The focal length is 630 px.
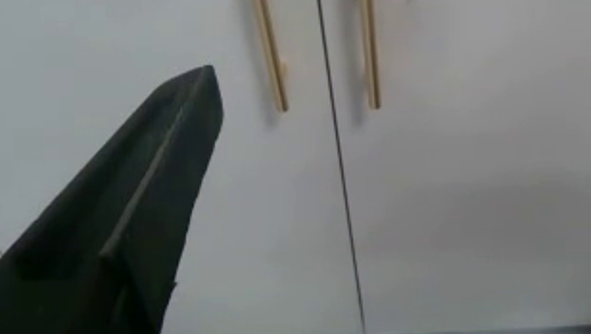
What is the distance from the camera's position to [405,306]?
847 mm

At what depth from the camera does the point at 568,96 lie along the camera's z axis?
546 mm

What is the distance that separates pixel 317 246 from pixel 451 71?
29.8 centimetres

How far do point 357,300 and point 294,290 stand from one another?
88 mm

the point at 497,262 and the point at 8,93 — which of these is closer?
the point at 8,93

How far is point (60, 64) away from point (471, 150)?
1.257 feet

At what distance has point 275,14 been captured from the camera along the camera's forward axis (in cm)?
50.4

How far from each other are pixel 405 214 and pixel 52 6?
15.85 inches

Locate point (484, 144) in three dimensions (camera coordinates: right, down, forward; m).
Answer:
(0.191, -0.022, 0.602)

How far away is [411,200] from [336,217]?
0.286 ft

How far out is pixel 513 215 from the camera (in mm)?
688

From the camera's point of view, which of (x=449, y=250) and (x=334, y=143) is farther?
(x=449, y=250)

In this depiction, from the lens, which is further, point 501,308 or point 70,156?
point 501,308

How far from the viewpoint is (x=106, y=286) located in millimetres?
85

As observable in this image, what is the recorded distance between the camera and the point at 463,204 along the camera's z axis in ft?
2.212

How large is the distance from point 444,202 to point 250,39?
292mm

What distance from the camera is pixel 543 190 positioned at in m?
0.650

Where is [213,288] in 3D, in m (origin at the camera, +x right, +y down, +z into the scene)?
(-0.096, 0.152, 0.825)

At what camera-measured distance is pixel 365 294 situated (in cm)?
82.9

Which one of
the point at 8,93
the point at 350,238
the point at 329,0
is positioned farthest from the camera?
the point at 350,238

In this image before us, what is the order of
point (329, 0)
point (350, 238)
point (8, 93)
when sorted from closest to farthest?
point (329, 0), point (8, 93), point (350, 238)

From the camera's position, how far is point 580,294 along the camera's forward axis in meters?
0.813

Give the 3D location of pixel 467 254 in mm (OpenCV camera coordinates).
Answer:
(213, 108, 748)
